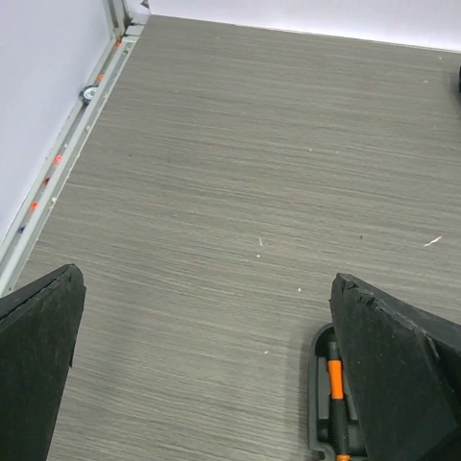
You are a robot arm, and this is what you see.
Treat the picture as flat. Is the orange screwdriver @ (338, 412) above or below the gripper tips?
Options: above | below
below
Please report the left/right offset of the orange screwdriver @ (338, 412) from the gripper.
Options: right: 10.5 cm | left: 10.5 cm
right: 10.5 cm
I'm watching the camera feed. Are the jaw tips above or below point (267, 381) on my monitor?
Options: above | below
above
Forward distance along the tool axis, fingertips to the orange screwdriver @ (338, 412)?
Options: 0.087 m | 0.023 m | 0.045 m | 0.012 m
0.023 m
